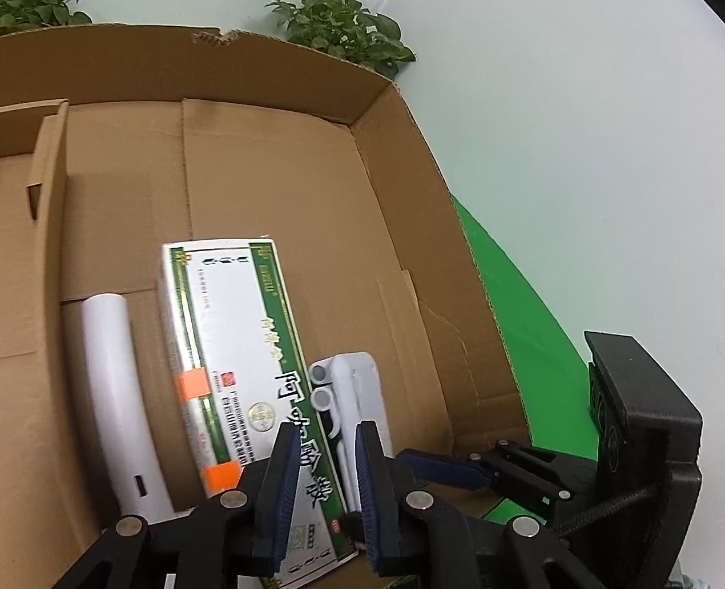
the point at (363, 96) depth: 31 centimeters
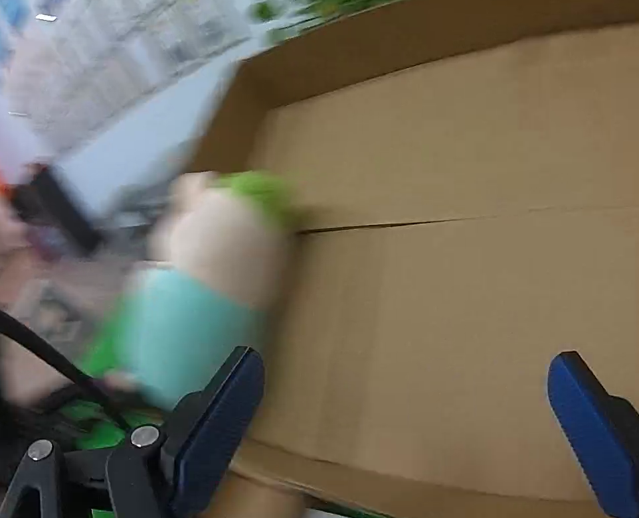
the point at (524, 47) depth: 25 centimeters
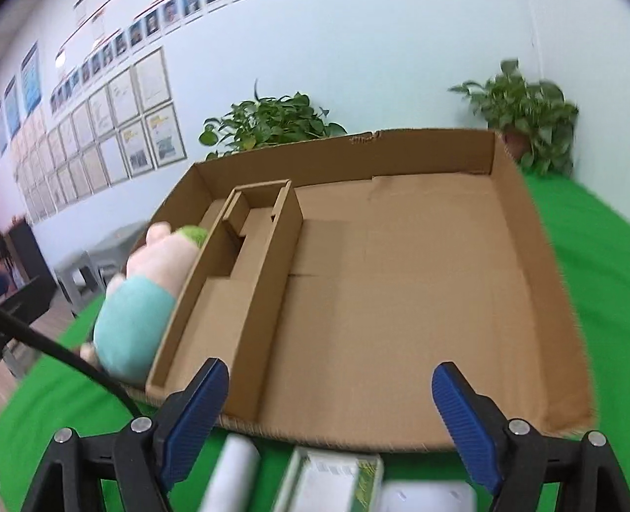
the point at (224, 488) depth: 15 centimeters
